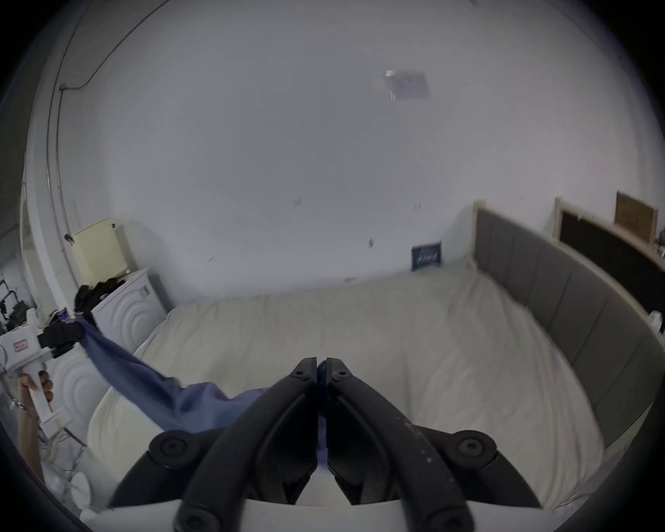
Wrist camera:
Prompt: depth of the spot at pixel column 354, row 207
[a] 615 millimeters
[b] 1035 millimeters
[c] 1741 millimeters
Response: b

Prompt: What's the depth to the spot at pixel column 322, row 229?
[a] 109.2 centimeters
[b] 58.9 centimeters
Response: a

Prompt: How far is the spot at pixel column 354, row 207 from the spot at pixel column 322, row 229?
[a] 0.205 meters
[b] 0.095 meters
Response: a

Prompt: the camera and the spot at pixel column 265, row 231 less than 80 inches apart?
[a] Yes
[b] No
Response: a

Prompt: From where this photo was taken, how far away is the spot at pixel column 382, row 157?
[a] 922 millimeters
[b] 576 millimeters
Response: a

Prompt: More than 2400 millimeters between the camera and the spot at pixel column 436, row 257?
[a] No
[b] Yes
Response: a

